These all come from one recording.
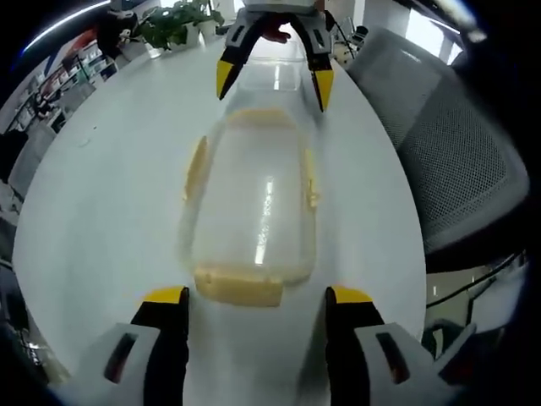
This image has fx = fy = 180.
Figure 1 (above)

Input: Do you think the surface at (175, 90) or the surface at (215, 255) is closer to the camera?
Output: The surface at (215, 255).
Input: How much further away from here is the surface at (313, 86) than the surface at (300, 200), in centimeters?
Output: Roughly 9.9 cm.
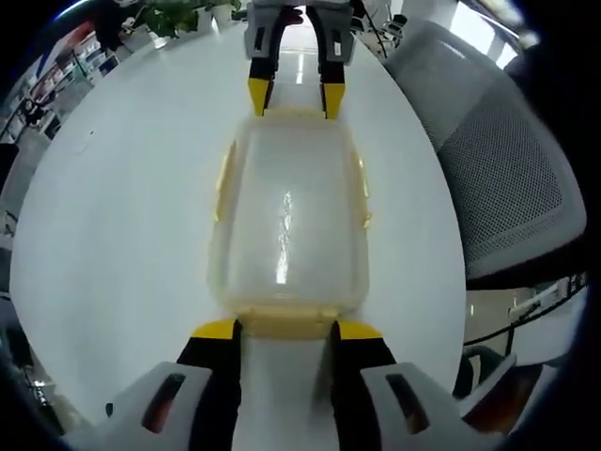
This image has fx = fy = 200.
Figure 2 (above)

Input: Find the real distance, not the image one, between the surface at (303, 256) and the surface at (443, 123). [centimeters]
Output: Roughly 29.0 cm.
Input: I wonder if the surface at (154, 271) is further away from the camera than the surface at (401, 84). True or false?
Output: False.
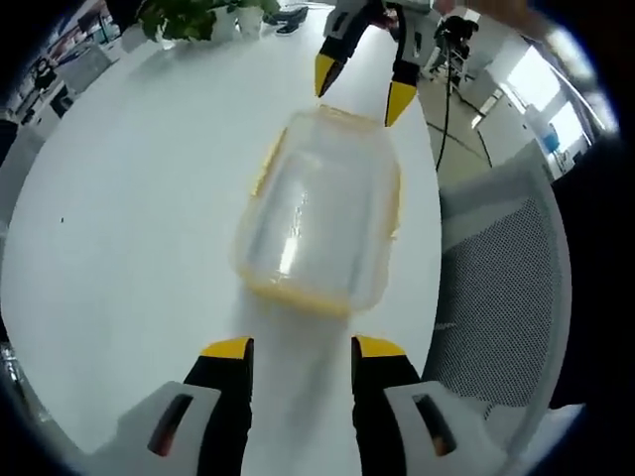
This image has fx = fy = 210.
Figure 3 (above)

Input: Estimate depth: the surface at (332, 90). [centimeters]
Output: Roughly 30.1 cm.
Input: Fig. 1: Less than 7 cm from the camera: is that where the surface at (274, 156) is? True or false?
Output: False.
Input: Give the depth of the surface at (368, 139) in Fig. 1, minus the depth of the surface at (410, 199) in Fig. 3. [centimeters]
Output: -5.8 cm.
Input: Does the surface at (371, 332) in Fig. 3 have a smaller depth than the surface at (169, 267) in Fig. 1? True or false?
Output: False.
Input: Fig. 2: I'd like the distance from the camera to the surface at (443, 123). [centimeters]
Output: Roughly 20.7 cm.
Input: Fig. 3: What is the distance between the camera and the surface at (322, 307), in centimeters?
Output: Roughly 19.6 cm.
